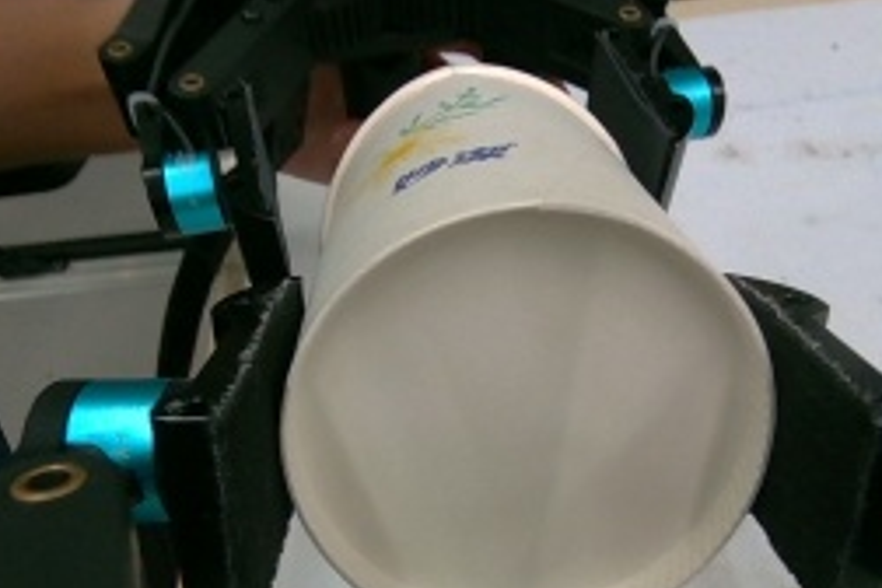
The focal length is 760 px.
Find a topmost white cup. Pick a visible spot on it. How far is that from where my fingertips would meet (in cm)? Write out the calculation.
Where the fingertips would meet: at (510, 421), depth ≈ 11.2 cm
Topmost white cup: at (526, 414), depth ≈ 8.3 cm
Ahead = object depth - fingertip depth = 8.3 - 11.2 = -2.9 cm
Right of the fingertips ≈ 0.0 cm
Down from the fingertips ≈ -0.2 cm
Distance = √(ahead² + right² + down²) = √((-2.9)² + 0.0² + (-0.2)²) = 2.9 cm
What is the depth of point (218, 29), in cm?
17.3
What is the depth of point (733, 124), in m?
0.40
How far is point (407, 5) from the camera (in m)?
0.18
